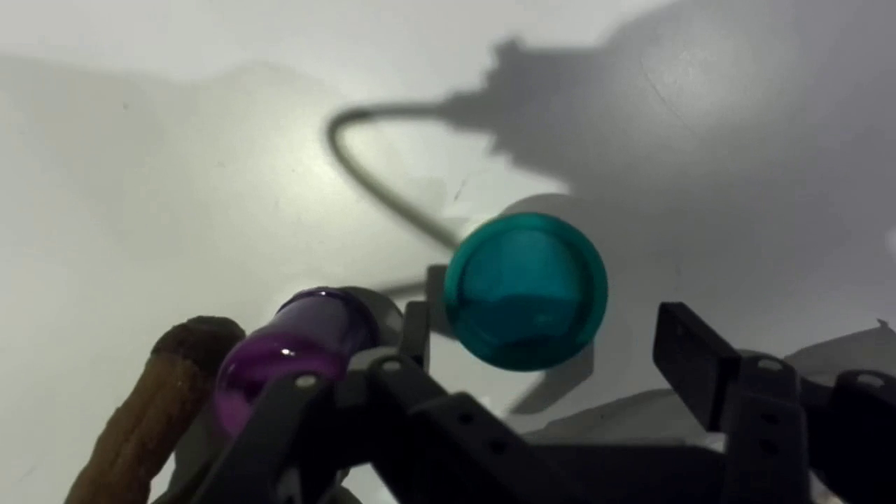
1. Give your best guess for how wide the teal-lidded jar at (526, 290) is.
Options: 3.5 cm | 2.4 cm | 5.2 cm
5.2 cm
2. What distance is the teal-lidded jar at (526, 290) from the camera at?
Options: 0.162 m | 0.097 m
0.162 m
